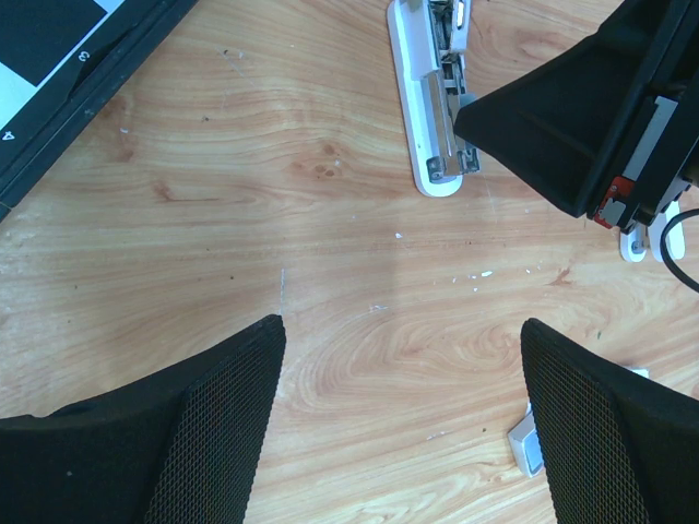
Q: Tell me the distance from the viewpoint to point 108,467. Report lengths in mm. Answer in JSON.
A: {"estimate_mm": 66}
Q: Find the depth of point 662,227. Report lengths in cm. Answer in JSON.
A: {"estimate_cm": 36.6}
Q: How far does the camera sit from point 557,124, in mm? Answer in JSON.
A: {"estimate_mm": 181}
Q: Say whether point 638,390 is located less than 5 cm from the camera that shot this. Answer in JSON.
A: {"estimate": false}
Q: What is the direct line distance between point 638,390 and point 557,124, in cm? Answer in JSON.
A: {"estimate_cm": 13.1}
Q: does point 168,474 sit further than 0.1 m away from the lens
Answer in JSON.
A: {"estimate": false}
